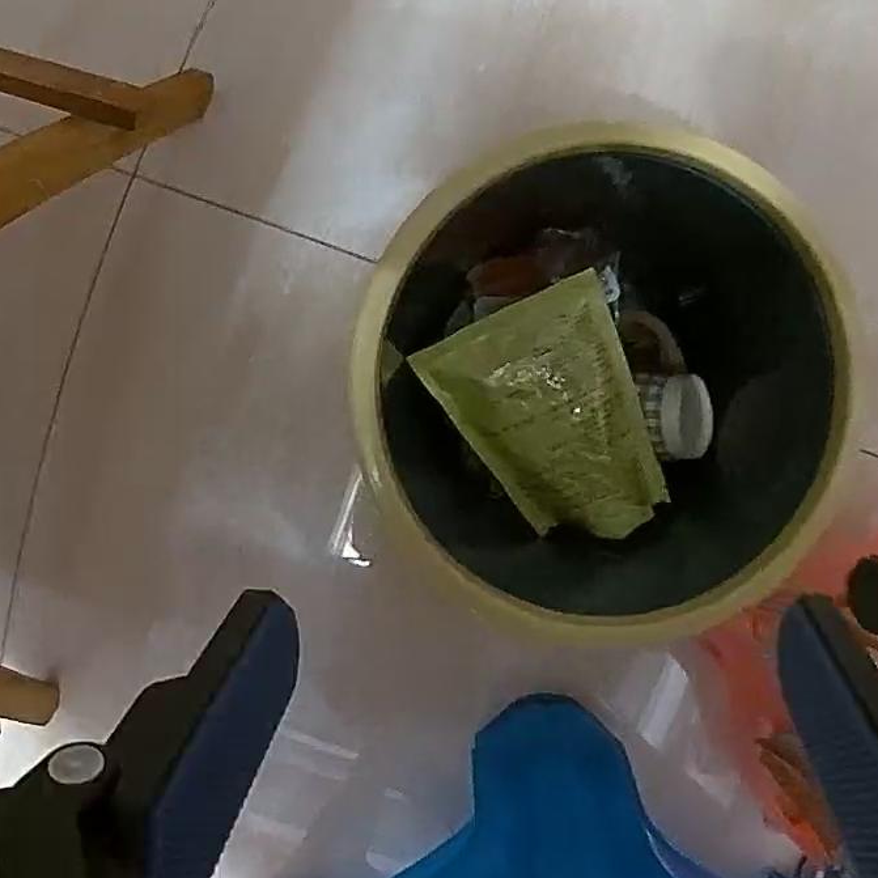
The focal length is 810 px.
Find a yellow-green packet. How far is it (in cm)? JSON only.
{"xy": [551, 412], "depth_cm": 47.2}
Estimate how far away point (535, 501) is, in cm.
48.7
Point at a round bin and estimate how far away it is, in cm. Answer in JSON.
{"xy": [603, 622], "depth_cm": 36.6}
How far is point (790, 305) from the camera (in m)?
0.408
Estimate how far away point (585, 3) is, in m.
0.610
